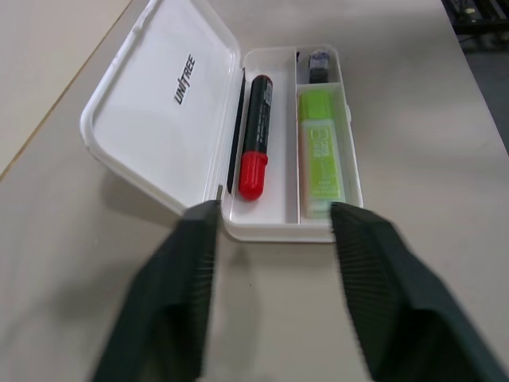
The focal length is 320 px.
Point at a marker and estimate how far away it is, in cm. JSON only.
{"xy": [256, 135], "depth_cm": 21.5}
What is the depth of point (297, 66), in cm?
28.3
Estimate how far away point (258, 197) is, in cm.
19.7
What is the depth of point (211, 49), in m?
0.25
